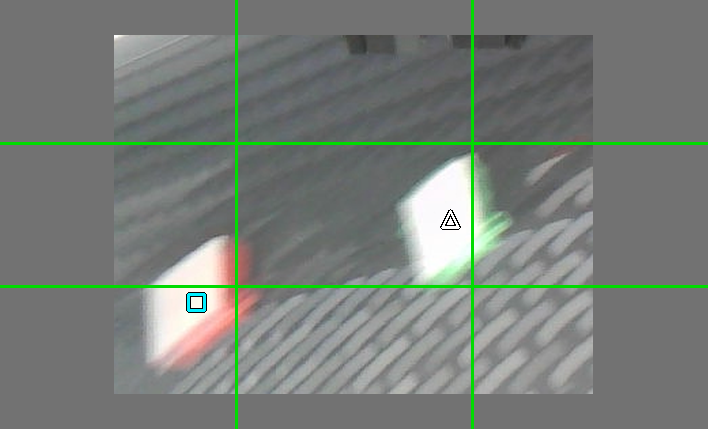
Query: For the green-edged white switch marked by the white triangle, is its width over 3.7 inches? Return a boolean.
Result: false
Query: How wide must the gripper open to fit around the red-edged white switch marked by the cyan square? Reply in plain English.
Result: About 2.7 inches, judging by the image.
